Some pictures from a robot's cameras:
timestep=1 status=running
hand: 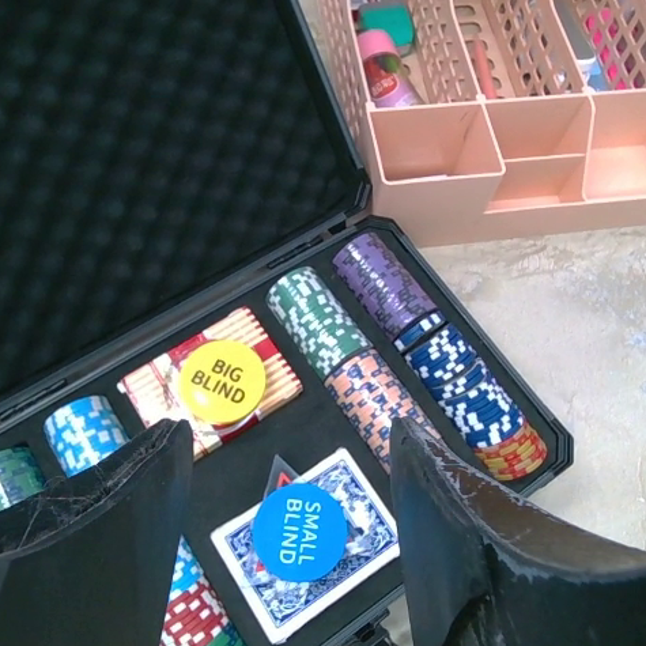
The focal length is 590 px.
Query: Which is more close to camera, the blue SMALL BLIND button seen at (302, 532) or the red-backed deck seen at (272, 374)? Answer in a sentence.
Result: Out of the blue SMALL BLIND button seen at (302, 532) and the red-backed deck seen at (272, 374), closest to the camera is the blue SMALL BLIND button.
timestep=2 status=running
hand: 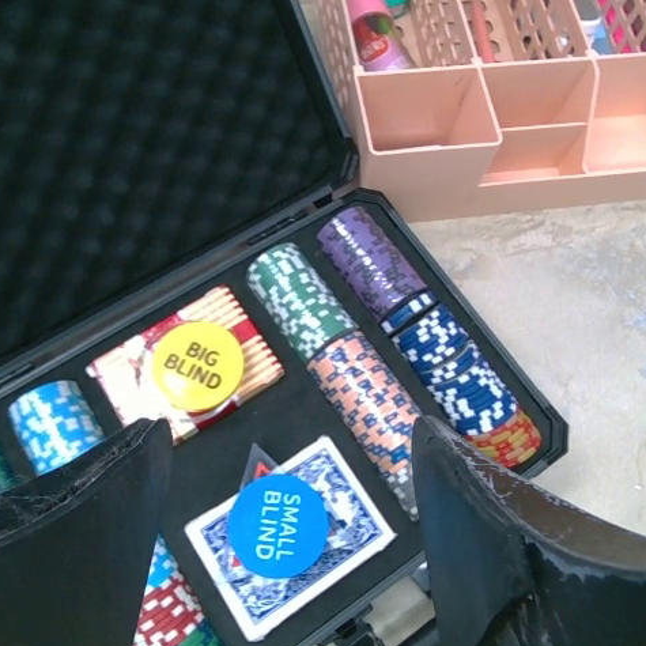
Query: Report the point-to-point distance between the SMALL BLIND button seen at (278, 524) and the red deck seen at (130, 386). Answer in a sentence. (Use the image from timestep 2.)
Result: The segment joining the SMALL BLIND button seen at (278, 524) and the red deck seen at (130, 386) has a length of 4.4 inches.
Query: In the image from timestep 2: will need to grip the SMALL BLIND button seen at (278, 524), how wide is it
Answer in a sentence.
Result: A grasp on the SMALL BLIND button seen at (278, 524) requires a jaw opening of about 2.0 inches.
